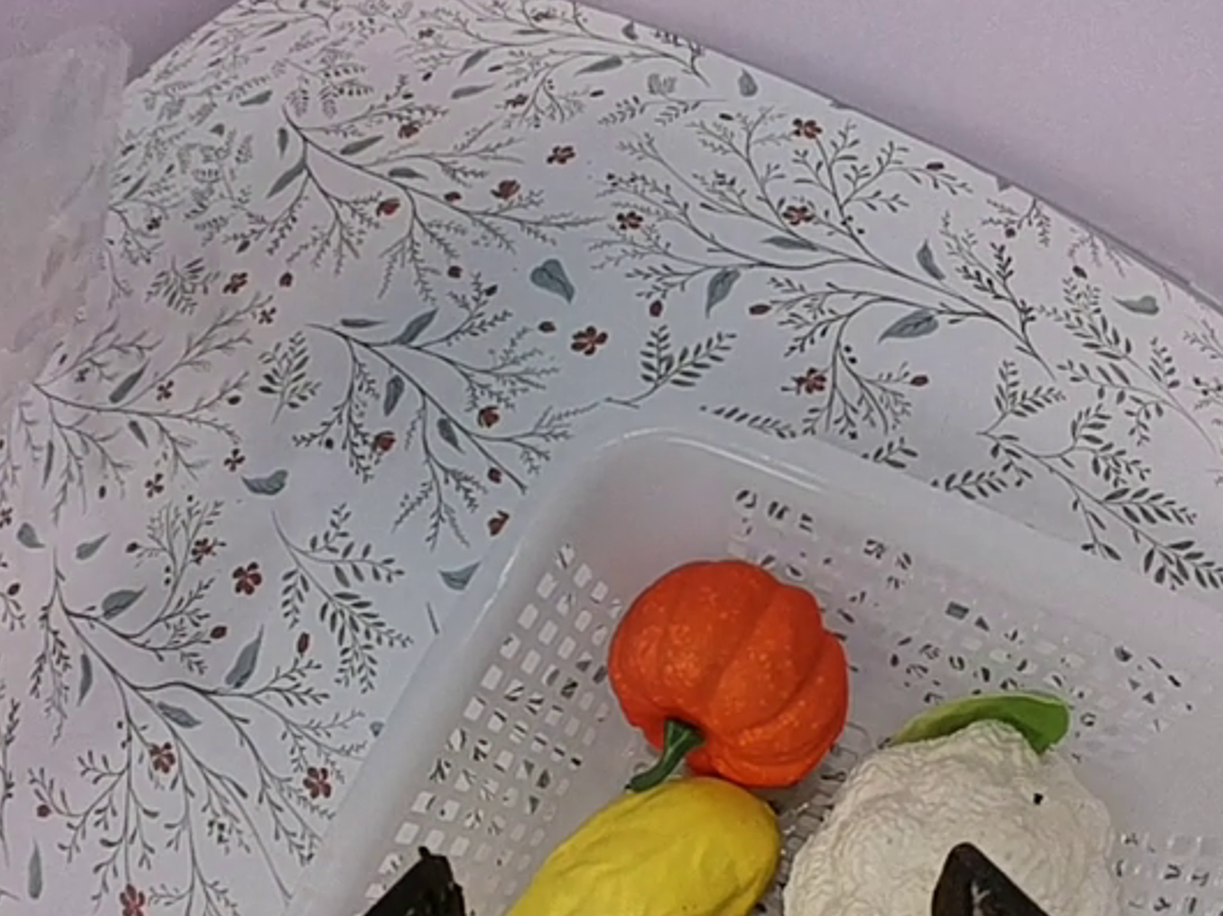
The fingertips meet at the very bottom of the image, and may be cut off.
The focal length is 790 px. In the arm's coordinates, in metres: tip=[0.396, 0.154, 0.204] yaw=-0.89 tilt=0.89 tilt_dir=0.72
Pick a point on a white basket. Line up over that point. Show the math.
White basket: pixel (1203, 741)
Spot straight below the gripper: (720, 864)
Gap right in the image ≈ 0.154 m
Gap up in the image ≈ 0.020 m
Image right, in the arm's axes = (cos(yaw), sin(yaw)) = (cos(-0.89), sin(-0.89)) = (0.629, -0.777)
Image up, in the arm's axes = (-sin(yaw), cos(yaw)) = (0.777, 0.629)
Move = gap right × image right + gap up × image up = 0.154 × (0.629, -0.777) + 0.020 × (0.777, 0.629) = (0.112, -0.107) m
Target = tip + move = (0.396, 0.154) + (0.112, -0.107) = (0.508, 0.047) m
Distance to move = √(0.112² + (-0.107)²) = 0.155 m
Lined up to begin with (within 0.02 m)? 0.155 ≥ 0.02, so no
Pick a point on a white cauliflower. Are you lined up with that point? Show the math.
White cauliflower: pixel (976, 787)
Spot straight below the gripper: (720, 864)
Gap right in the image ≈ 0.076 m
Gap up in the image ≈ 0.017 m
Image right, in the arm's axes = (cos(yaw), sin(yaw)) = (cos(-0.89), sin(-0.89)) = (0.629, -0.777)
Image up, in the arm's axes = (-sin(yaw), cos(yaw)) = (0.777, 0.629)
Move = gap right × image right + gap up × image up = 0.076 × (0.629, -0.777) + 0.017 × (0.777, 0.629) = (0.061, -0.048) m
Target = tip + move = (0.396, 0.154) + (0.061, -0.048) = (0.457, 0.106) m
Distance to move = √(0.061² + (-0.048)²) = 0.078 m
Lined up (within 0.02 m)? 0.078 ≥ 0.02, so no
